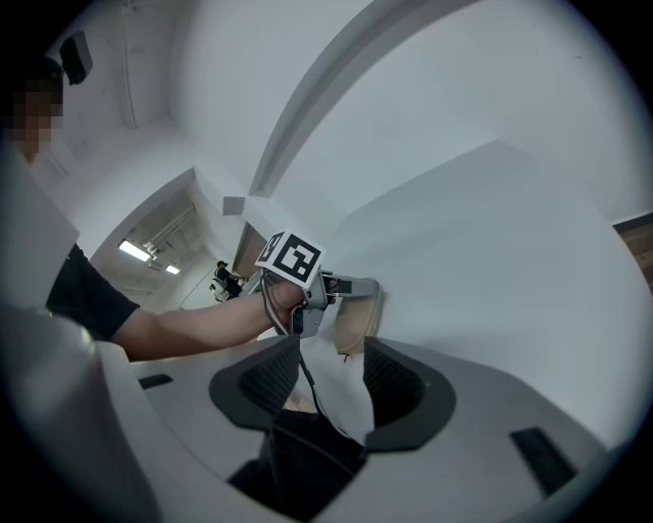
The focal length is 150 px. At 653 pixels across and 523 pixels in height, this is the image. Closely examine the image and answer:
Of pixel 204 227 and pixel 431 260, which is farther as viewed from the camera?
pixel 204 227

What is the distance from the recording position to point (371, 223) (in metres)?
0.712

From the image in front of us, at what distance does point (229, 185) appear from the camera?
1.286 metres

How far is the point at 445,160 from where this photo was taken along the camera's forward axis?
595 mm

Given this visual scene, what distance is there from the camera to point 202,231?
3.712 meters

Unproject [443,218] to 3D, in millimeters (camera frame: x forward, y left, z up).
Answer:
(360, -317, 125)

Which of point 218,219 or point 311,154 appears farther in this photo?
point 218,219

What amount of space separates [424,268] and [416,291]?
0.063 meters

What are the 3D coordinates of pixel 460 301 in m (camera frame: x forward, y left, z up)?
(0.197, -0.209, -0.061)

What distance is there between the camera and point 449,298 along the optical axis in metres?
0.215

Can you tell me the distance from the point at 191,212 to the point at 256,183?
9.701 feet

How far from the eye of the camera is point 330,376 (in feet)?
0.896

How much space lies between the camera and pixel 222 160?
1.156m

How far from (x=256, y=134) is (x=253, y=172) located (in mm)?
341

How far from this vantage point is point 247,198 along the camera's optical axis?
55.09 inches

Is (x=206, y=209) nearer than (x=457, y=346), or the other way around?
(x=457, y=346)

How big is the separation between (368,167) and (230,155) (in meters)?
1.203

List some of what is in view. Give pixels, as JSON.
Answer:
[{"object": "case", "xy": [357, 319]}]
